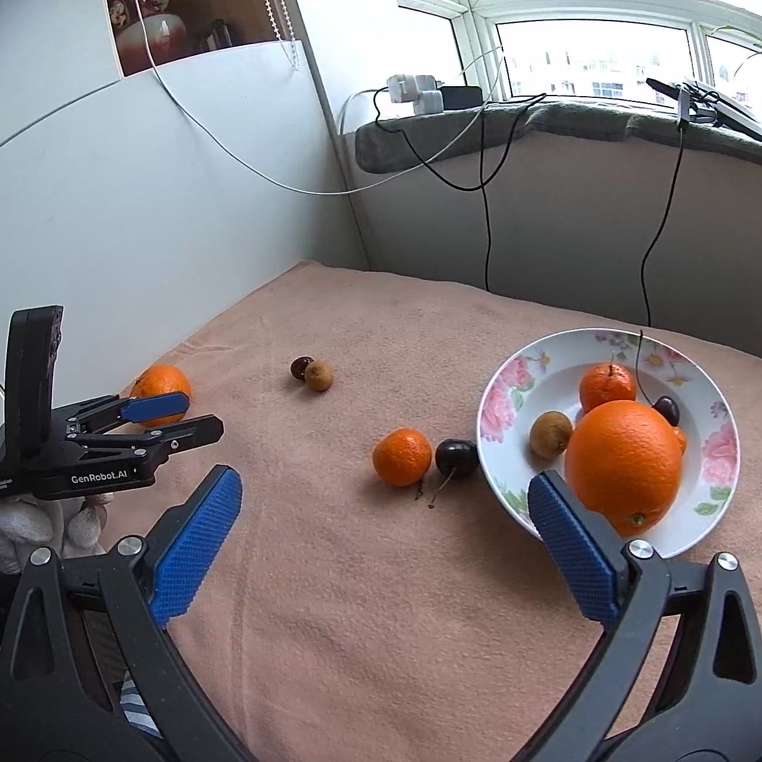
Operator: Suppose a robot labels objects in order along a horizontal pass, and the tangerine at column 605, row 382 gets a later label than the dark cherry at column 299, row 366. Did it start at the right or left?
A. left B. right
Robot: A.
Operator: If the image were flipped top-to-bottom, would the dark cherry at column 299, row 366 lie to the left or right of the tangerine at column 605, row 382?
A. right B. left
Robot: B.
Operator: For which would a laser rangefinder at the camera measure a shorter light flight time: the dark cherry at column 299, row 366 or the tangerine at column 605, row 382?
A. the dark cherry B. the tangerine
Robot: B.
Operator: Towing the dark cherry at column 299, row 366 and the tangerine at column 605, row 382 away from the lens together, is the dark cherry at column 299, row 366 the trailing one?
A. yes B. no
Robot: B.
